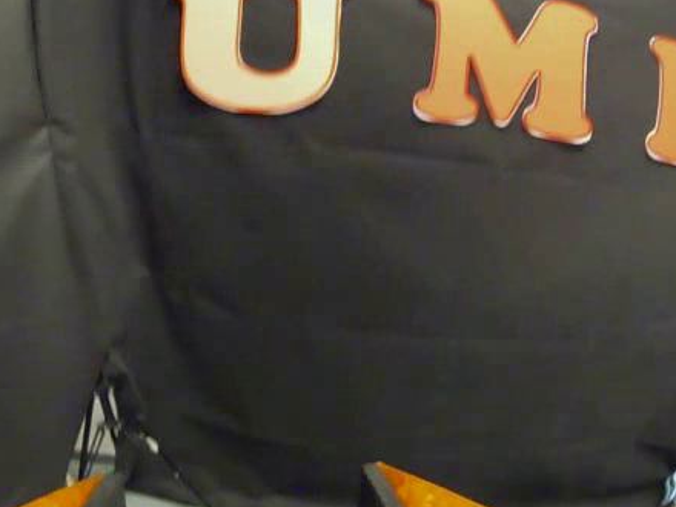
1. Depth of the spot at pixel (232, 218) from the viewer? Round it. Say it as you would aloud.
Eighty-four centimetres
2. How much is the distance from the spot at pixel (123, 261) to the spot at pixel (583, 352)? Round it. Say it as you would aloud.
Ninety-eight centimetres
3. How far does the spot at pixel (123, 261) lie from the point of view of this shot? Round it. Say it as you would aloud.
Eighty-nine centimetres
4. What is the distance between the camera and the spot at pixel (43, 59)? Round it. Say it as you would aloud.
Sixty-nine centimetres
5. Range to the spot at pixel (151, 418)? Round it. Say it as you would aloud.
Ninety-nine centimetres
6. What distance is the spot at pixel (14, 69) from the camera at? Round it. Say it as you would aloud.
Sixty-five centimetres
7. Camera-to-spot at pixel (635, 263) range? Round it. Say it as you would aloud.
Eighty-nine centimetres
